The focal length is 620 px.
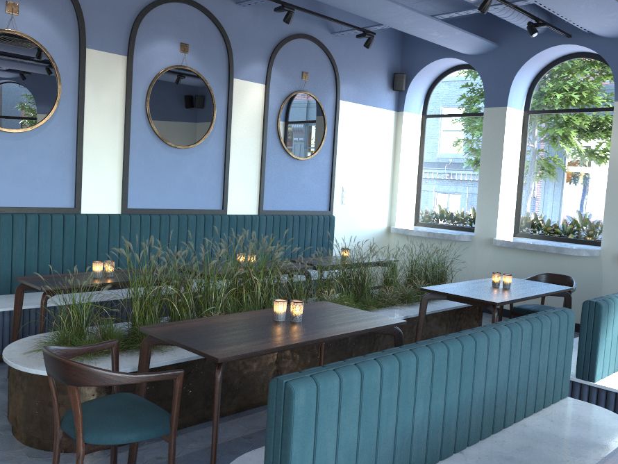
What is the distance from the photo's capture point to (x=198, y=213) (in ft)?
22.0

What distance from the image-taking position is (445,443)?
256cm

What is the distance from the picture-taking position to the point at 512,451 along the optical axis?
8.89 feet

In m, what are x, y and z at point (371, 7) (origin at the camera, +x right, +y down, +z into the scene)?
(0.64, -2.31, 6.31)

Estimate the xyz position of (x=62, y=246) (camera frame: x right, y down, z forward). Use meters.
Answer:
(-2.25, 0.13, 5.59)

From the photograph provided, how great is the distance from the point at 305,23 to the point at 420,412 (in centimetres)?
613

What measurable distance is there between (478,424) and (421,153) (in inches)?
275

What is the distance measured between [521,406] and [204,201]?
4.47 meters

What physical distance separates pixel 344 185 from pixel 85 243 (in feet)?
12.4

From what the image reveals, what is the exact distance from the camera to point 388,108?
8.90 meters

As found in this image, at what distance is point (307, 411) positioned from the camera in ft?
6.36

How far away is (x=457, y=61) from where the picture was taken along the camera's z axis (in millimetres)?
8645

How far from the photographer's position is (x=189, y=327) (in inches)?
130

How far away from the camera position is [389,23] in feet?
22.4

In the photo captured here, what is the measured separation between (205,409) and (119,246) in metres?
2.61

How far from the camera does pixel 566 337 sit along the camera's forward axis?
11.1 ft

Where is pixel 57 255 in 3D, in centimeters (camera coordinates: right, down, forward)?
(-228, 22, 557)

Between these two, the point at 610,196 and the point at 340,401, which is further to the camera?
the point at 610,196

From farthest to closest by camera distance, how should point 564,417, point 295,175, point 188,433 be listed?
point 295,175, point 188,433, point 564,417

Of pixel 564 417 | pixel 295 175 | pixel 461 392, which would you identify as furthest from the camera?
pixel 295 175

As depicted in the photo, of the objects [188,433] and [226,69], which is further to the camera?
[226,69]

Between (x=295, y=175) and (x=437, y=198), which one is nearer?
(x=295, y=175)

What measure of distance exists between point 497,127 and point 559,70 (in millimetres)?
1054
